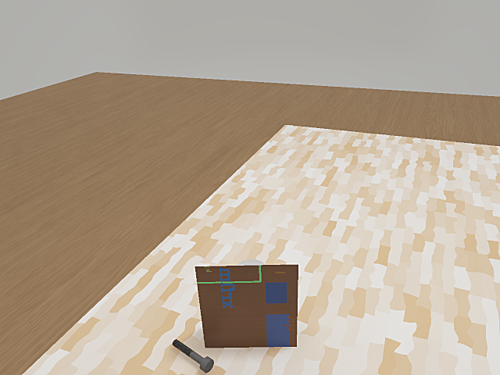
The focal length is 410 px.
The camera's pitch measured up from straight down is 63°.
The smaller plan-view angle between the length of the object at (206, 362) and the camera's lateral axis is 38°.
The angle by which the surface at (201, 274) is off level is 90°.
